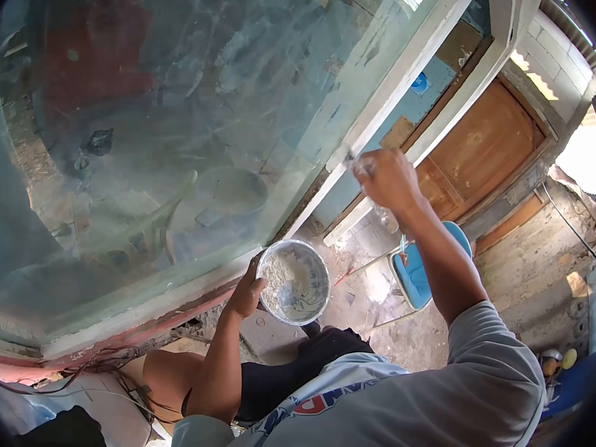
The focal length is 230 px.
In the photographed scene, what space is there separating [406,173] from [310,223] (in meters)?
1.395

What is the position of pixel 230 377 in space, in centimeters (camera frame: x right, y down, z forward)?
(-12.0, 29.1, 34.4)

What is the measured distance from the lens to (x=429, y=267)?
31.6 cm

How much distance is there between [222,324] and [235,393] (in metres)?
0.146

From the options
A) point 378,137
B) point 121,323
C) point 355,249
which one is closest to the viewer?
point 121,323

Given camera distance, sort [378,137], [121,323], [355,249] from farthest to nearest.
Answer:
1. [355,249]
2. [378,137]
3. [121,323]

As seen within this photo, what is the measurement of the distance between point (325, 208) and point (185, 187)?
3.140 feet

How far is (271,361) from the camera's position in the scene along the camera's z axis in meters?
0.683

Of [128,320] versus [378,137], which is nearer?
[128,320]

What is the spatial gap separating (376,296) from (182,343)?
57.46 inches

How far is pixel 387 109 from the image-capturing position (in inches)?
12.73

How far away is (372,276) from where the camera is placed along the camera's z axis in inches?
68.23

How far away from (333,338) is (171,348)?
52.1cm

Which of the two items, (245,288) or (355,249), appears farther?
(355,249)

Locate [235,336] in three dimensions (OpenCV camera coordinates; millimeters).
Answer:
(-122, 228, 406)

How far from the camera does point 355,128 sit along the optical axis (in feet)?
1.176

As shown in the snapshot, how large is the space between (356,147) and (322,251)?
133.5 centimetres

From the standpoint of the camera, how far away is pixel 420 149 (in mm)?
971

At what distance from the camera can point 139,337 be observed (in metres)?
0.458

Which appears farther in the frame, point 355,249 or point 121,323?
point 355,249

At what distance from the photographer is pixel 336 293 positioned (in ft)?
5.046

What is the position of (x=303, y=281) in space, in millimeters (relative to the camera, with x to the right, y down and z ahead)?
(14, 151, 591)

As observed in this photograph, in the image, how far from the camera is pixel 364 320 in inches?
59.15
